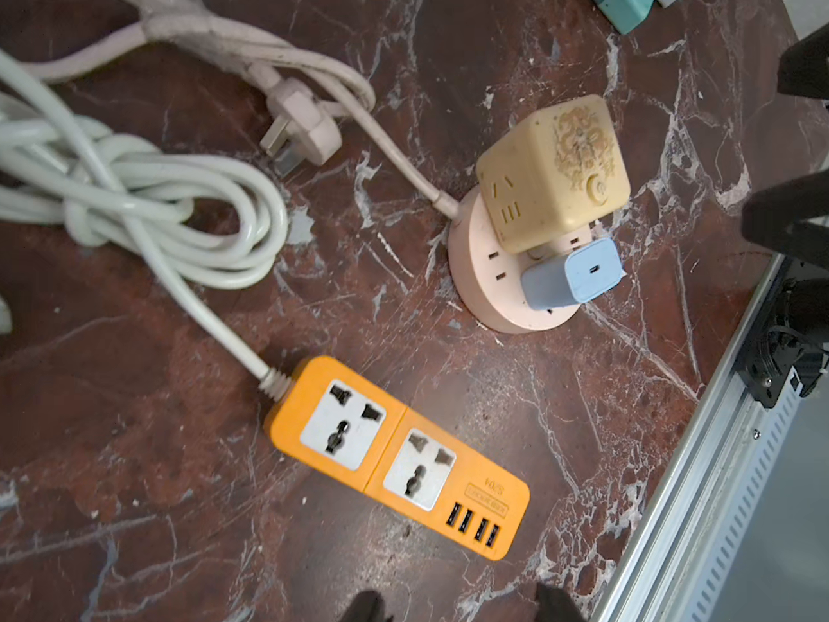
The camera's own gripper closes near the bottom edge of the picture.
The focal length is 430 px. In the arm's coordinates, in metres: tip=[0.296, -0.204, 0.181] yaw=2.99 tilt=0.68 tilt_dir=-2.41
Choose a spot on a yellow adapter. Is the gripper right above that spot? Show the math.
Yellow adapter: pixel (338, 421)
Spot straight below the gripper: (334, 484)
Error right in the picture ≈ 0.001 m
Error up in the picture ≈ 0.029 m
Picture right, in the arm's axes = (cos(yaw), sin(yaw)) = (cos(2.99), sin(2.99)) = (-0.989, 0.151)
Picture up, in the arm's axes = (-sin(yaw), cos(yaw)) = (-0.151, -0.989)
Move = error right × picture right + error up × picture up = 0.001 × (-0.989, 0.151) + 0.029 × (-0.151, -0.989) = (-0.005, -0.029) m
Goal = tip + move = (0.296, -0.204) + (-0.005, -0.029) = (0.291, -0.233) m
Length of the move = √((-0.005)² + (-0.029)²) = 0.029 m
Lined up (within 0.02 m)? 0.029 ≥ 0.02, so no
